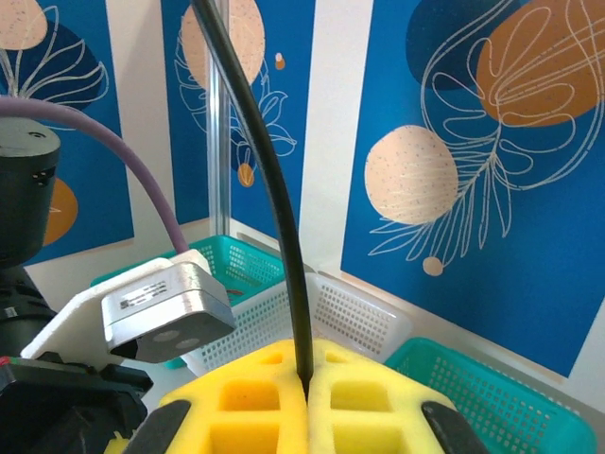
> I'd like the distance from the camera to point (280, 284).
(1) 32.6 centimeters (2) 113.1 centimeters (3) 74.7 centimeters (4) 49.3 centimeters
(3) 74.7 centimeters
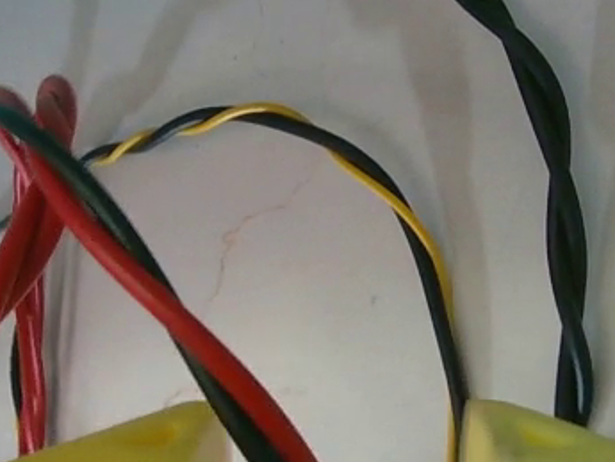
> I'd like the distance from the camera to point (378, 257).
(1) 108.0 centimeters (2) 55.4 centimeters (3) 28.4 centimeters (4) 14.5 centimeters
(4) 14.5 centimeters
